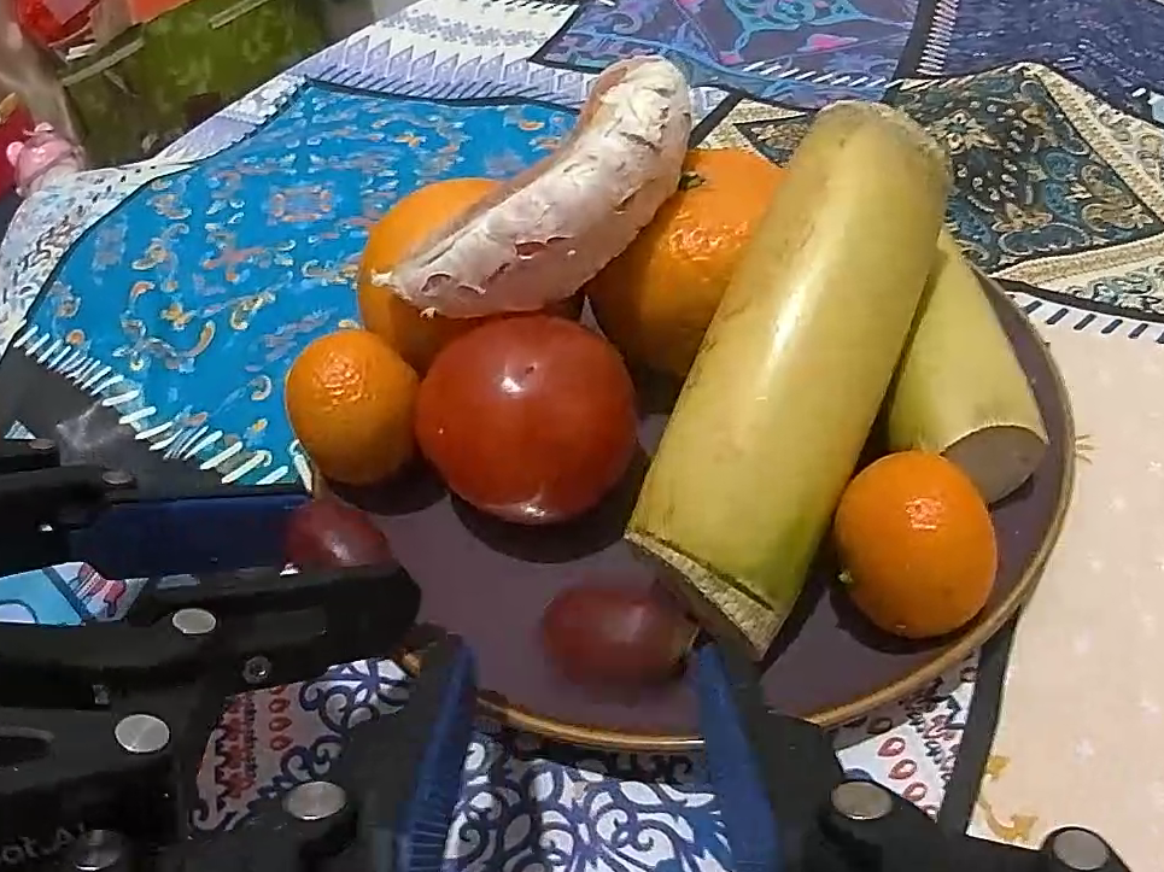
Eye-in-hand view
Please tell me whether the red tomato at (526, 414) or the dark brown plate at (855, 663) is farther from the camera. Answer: red tomato
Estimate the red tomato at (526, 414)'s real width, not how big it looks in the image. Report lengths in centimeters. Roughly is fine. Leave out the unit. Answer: 5
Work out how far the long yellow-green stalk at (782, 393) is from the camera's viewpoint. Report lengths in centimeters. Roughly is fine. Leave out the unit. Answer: 13
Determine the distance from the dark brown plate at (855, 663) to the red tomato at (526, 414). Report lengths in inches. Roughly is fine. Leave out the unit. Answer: 3
